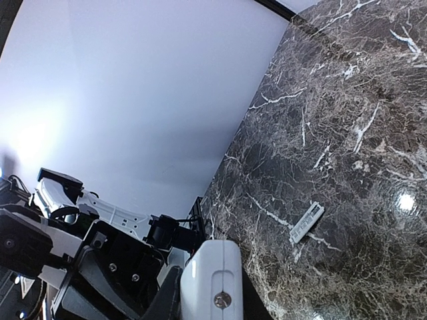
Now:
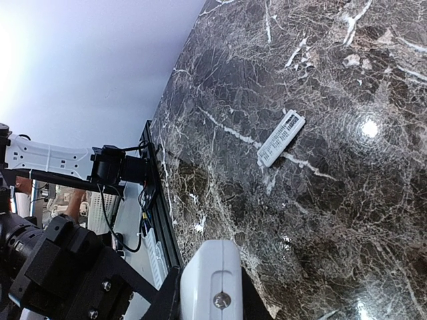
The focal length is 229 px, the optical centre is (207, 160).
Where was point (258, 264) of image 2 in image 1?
[284, 313]
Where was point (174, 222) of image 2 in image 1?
hidden
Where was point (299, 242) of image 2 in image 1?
[314, 295]
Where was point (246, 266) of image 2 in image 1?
[275, 316]
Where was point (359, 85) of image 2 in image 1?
[360, 183]
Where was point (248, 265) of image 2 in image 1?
[276, 315]
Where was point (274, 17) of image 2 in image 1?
[308, 123]
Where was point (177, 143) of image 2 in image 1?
[226, 221]
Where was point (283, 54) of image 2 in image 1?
[313, 157]
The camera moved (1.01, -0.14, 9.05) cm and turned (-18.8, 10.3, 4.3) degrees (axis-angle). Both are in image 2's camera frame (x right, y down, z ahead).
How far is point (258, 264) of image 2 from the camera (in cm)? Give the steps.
Match in image 1: (284, 313)
Lens distortion: too large to triangulate
Depth ≈ 19.8 cm
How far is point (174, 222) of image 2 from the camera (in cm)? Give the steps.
Match in image 1: hidden, so can't triangulate
Depth ≈ 37.6 cm
